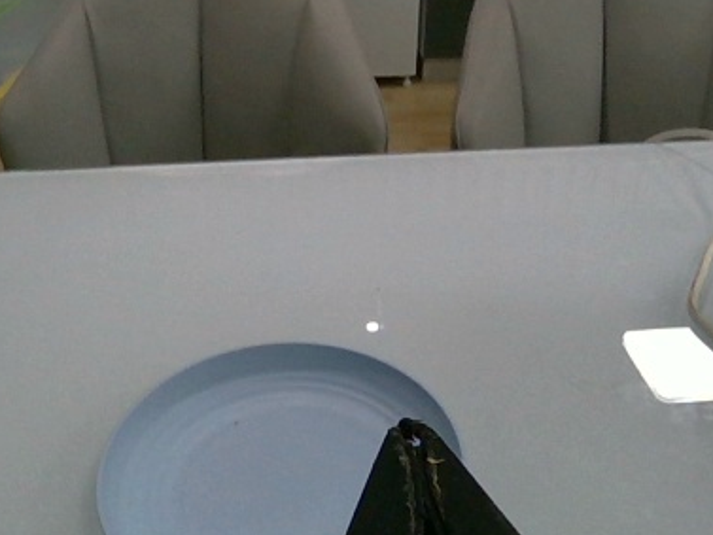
Camera distance of the surface at (288, 507)? Reply in plain English.
=> In camera coordinates, the surface at (288, 507) has a depth of 40.9 centimeters.
please estimate depth for the surface at (481, 418)
Reply in plain English.
=> The surface at (481, 418) is at a depth of 47.3 centimeters.
depth from camera for the surface at (48, 375)
Reply in plain English.
=> Looking through the camera, the surface at (48, 375) is about 50.7 centimeters away.
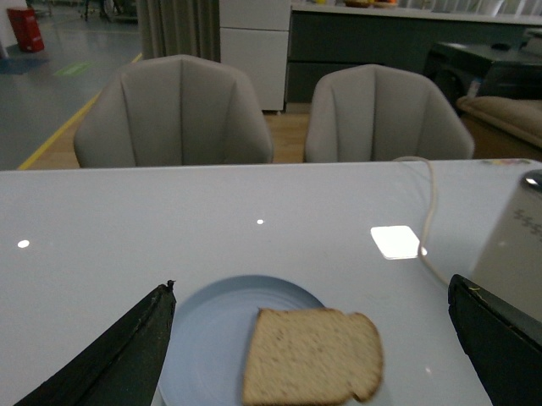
Camera distance of the surface at (395, 248)? Reply in plain English.
=> In camera coordinates, the surface at (395, 248) has a depth of 53.5 centimeters.
please estimate depth for the surface at (385, 238)
Reply in plain English.
=> The surface at (385, 238) is at a depth of 55.4 centimeters.
depth from camera for the surface at (79, 375)
Reply in plain English.
=> Looking through the camera, the surface at (79, 375) is about 6.3 centimeters away.
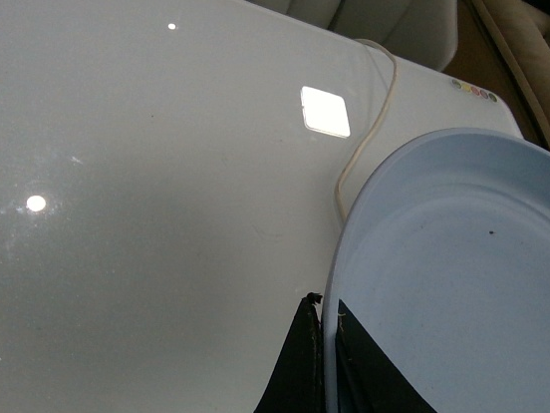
Camera distance of the surface at (272, 19)? Reply in plain English.
=> In camera coordinates, the surface at (272, 19) has a depth of 61.8 centimeters.
please estimate depth for the surface at (455, 244)
Reply in plain English.
=> The surface at (455, 244) is at a depth of 14.9 centimeters.
depth from camera for the surface at (248, 198)
Reply in plain English.
=> Looking through the camera, the surface at (248, 198) is about 43.6 centimeters away.
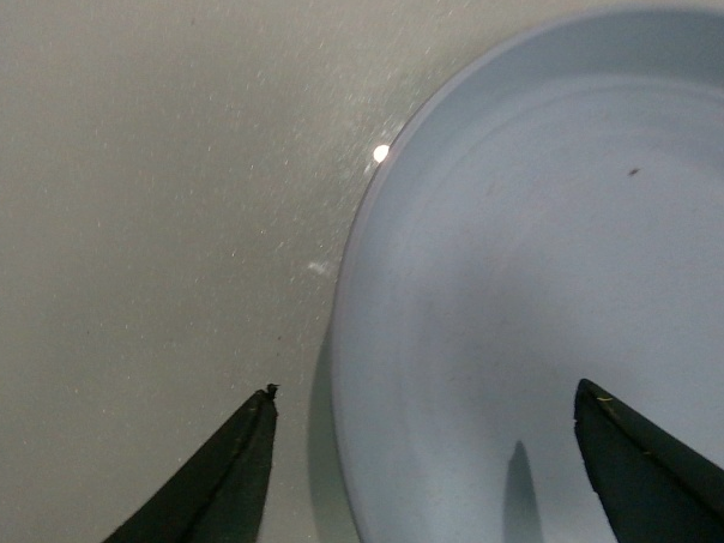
Camera distance of the surface at (488, 495)? Reply in plain English.
=> In camera coordinates, the surface at (488, 495) has a depth of 12.4 centimeters.
please estimate depth for the surface at (30, 47)
Reply in plain English.
=> The surface at (30, 47) is at a depth of 15.6 centimeters.
depth from camera for the surface at (635, 240)
Reply in plain English.
=> Looking through the camera, the surface at (635, 240) is about 14.2 centimeters away.
